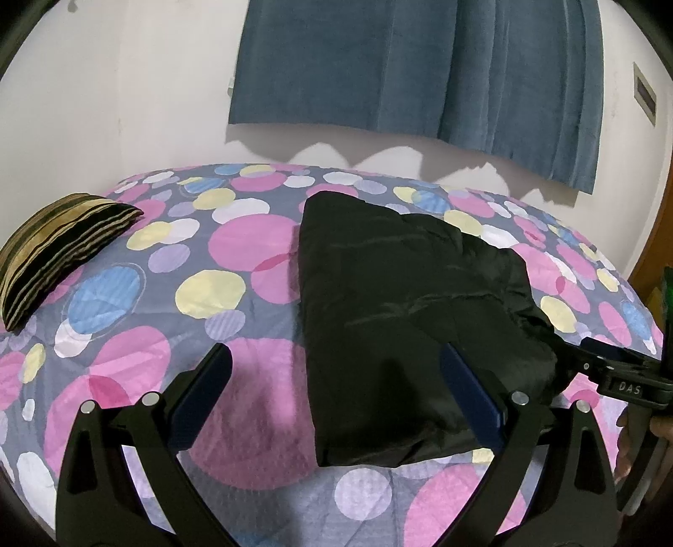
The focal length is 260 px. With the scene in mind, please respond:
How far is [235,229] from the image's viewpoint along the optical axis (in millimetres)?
450

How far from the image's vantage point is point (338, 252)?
0.859 feet

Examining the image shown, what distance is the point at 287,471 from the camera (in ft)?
0.54

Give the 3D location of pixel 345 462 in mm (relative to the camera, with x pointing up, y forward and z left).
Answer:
(-121, 135, -6)

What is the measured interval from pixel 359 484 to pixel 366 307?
150 mm

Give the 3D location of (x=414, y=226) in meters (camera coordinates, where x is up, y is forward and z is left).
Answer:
(0.058, 0.304, -0.094)

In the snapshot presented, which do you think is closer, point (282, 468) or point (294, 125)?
point (282, 468)

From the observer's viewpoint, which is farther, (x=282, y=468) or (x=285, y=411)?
(x=285, y=411)

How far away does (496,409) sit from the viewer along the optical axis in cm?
6.0

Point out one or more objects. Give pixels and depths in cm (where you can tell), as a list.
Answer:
- bed [236, 269]: 36.6 cm
- striped pillow [55, 253]
- folded black jacket [412, 320]: 18.4 cm

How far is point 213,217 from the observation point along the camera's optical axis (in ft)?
1.57

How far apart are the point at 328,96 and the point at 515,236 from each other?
63.8 cm

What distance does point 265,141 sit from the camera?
2.577 ft

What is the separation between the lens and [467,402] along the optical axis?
3.08 inches

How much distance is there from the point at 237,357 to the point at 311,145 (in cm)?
75.8

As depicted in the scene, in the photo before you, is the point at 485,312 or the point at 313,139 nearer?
the point at 485,312

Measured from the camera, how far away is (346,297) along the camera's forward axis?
0.687 ft

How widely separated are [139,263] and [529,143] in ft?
3.88
